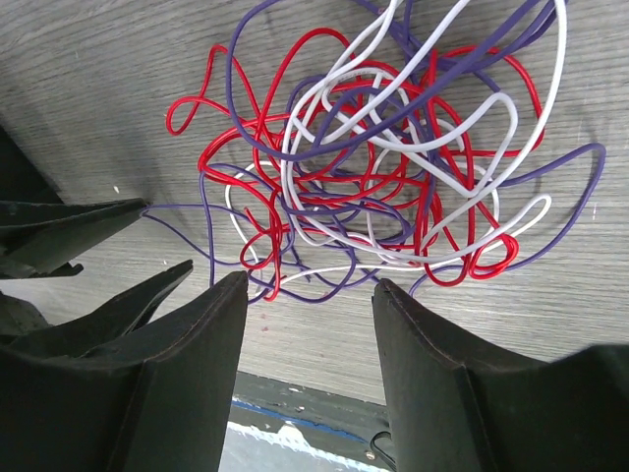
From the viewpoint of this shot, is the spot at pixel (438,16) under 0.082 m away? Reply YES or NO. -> NO
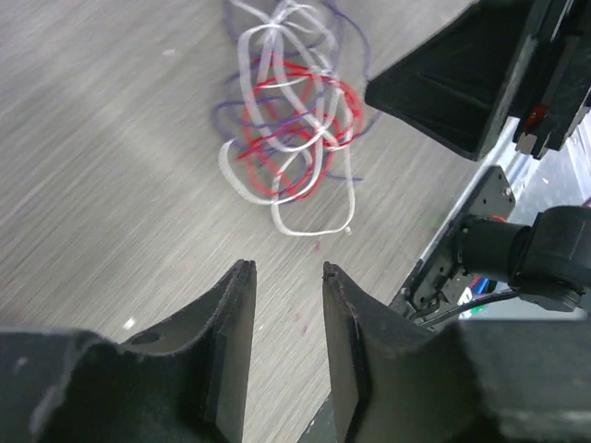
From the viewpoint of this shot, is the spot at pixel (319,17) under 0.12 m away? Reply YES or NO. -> NO
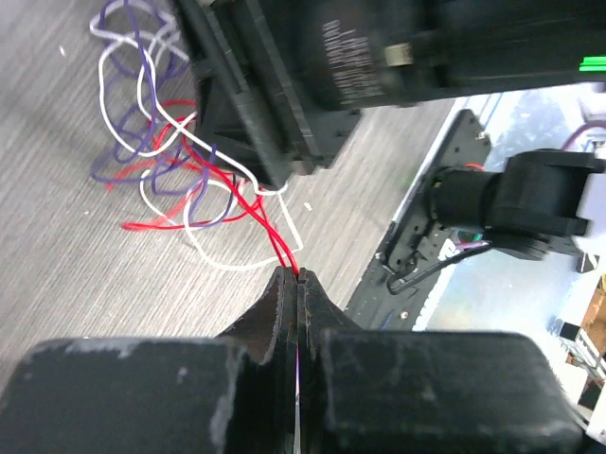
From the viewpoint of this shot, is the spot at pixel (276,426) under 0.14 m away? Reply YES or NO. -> YES
